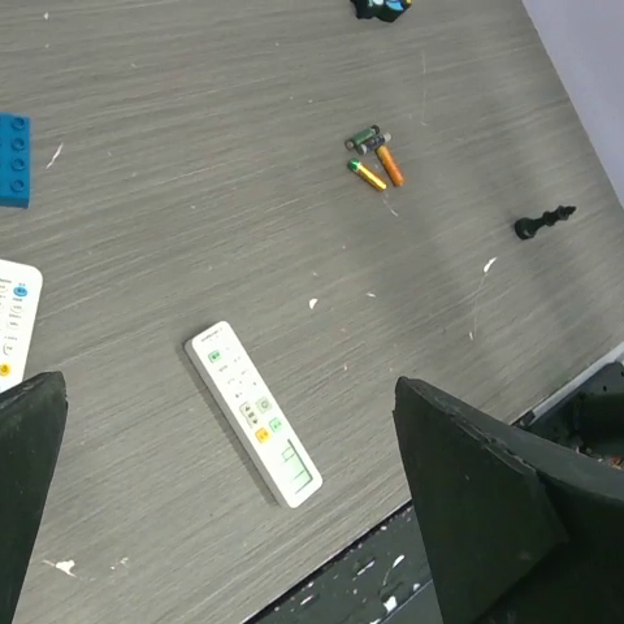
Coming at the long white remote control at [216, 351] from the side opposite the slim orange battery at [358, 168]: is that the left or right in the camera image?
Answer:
left
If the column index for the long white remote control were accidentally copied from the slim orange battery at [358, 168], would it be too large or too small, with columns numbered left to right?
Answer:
too large
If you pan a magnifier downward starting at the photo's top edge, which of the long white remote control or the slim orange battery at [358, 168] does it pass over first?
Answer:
the slim orange battery
